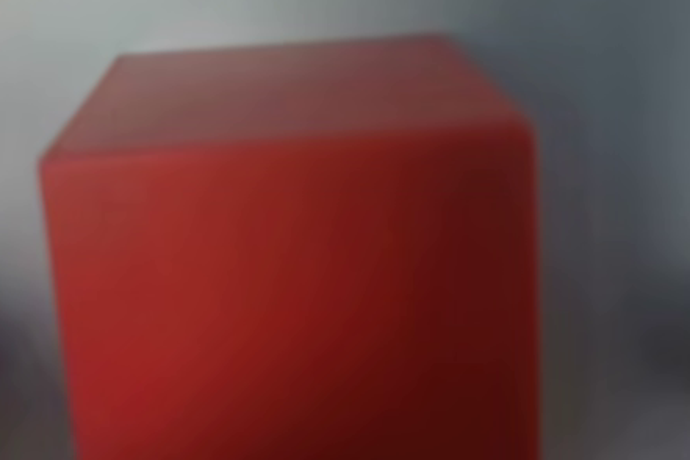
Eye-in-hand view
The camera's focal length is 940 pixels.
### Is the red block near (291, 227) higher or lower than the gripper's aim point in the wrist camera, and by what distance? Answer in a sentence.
The vertical component of the red block near (291, 227)'s offset from the gripper axis, in the wrist image, is 3.2 cm up.

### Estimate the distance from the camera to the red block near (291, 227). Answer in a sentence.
From the lens, the red block near (291, 227) is about 8.1 cm away.

